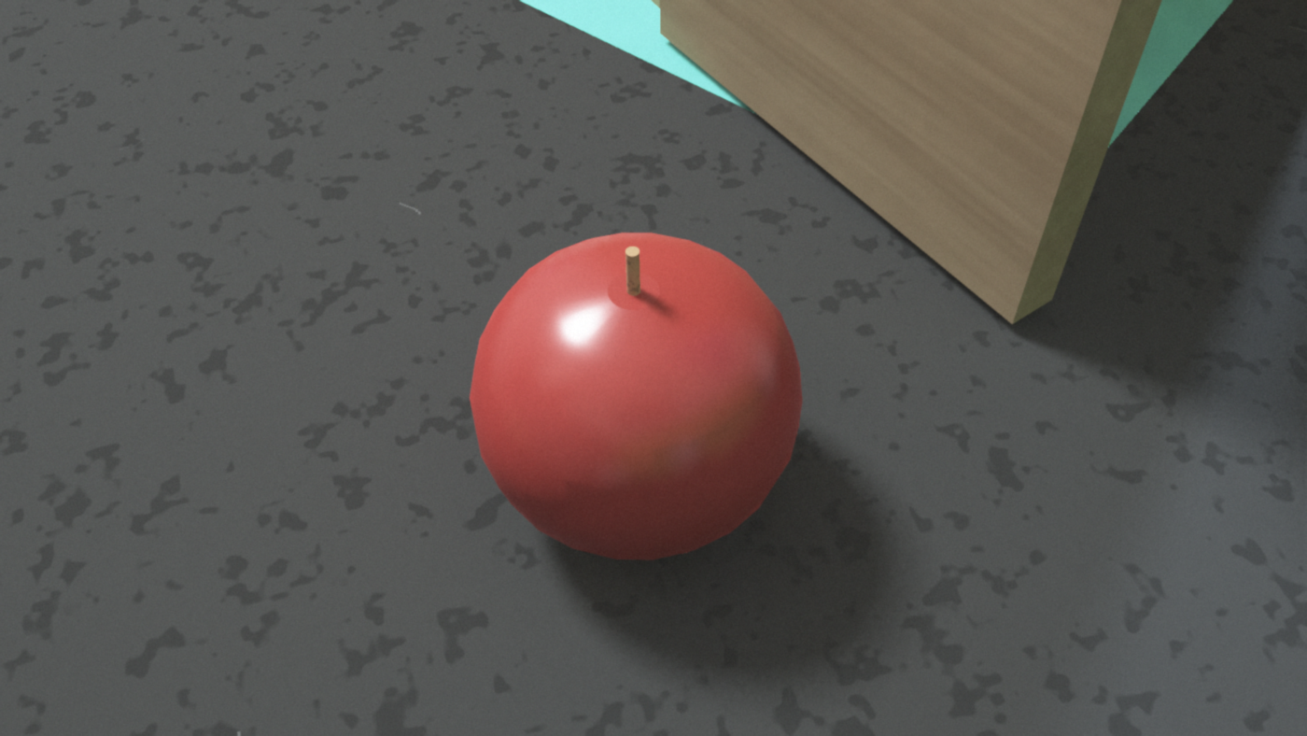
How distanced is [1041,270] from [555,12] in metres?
0.18

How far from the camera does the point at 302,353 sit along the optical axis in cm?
29.0

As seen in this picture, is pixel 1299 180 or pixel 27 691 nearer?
pixel 27 691

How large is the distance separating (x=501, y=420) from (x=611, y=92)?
164 millimetres

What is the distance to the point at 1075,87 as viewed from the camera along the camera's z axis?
0.24 m

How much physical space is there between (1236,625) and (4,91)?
361 millimetres

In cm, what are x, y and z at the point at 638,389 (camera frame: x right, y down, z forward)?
(-0.3, 0.4, 20.9)

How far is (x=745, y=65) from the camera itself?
0.34 m

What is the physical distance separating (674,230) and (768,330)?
0.10m

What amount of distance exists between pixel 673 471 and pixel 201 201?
18.2cm

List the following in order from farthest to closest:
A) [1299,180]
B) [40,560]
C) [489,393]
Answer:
[1299,180] → [40,560] → [489,393]

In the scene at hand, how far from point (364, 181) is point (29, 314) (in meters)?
0.09

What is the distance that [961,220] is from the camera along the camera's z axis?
0.29m

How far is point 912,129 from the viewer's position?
28.7 cm

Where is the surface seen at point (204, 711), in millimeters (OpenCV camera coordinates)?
(-87, 67, 231)

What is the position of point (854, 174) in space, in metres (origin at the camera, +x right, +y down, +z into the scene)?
(0.054, -0.052, 0.316)

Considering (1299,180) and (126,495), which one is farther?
(1299,180)

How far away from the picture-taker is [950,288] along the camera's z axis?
302 millimetres

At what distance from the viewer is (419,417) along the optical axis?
27.7 cm

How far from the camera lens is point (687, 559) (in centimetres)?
25.2

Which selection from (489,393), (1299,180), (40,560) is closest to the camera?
(489,393)

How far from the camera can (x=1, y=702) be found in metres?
0.23
